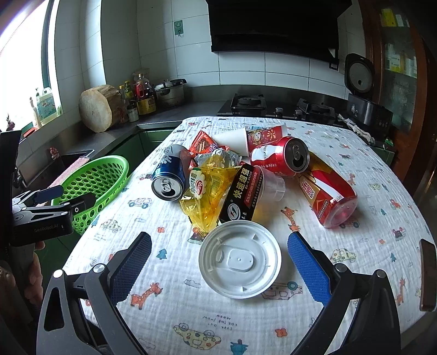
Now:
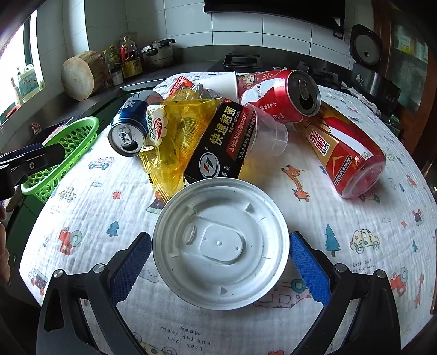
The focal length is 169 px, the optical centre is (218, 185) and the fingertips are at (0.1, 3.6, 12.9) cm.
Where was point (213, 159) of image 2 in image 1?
[236, 208]
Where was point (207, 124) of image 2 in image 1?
[230, 183]
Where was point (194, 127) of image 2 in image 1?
[219, 182]
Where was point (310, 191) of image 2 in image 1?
[301, 225]
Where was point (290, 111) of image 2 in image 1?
[286, 170]
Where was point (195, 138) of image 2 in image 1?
[221, 191]
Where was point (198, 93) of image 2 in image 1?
[222, 157]
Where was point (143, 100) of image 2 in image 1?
[177, 156]
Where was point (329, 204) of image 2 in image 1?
[315, 233]
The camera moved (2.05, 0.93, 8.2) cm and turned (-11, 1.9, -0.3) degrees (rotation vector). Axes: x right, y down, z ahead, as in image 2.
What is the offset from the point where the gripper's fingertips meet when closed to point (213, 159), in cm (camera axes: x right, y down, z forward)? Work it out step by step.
Same point in image 1: (236, 208)
Lens distortion: small
With the camera's turn undone = (236, 208) rotated by (11, -1.9, 0.3) degrees = (230, 175)
Disparity in x = 230 − 213 = 17 px
Pixels from centre = 230 − 218 = 12 px
Depth = (focal length × move right − pixels from centre × move ahead) ÷ disparity = (169 × 2.05 − 12 × 8.2) ÷ 17 = (346.45 − 98.4) ÷ 17 = 248.05 ÷ 17 = 14.6 cm
Right of the camera = (x − centre x) × depth ÷ focal length = (213 − 218) × 14.6 ÷ 169 = -0.4 cm
Down from the camera = (y − centre y) × depth ÷ focal length = (159 − 185) × 14.6 ÷ 169 = -2.2 cm
Offset = (right, down, depth) − fingertips = (-0.4, -2.2, 14.6) − (0.1, 3.6, 12.9) = (-0.5, -5.8, 1.7) cm
Between the fingers? no
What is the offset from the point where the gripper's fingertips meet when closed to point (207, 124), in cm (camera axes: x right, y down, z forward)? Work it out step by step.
Same point in image 1: (230, 183)
Lens distortion: too large to triangulate
Estimated depth ≈ 15.4 cm
Right of the camera ≈ -1.0 cm
Down from the camera ≈ -5.9 cm
Offset = (right, down, depth) − fingertips = (-1.0, -5.9, 15.4) − (0.1, 3.6, 12.9) = (-1.1, -9.5, 2.5) cm
Between the fingers? no
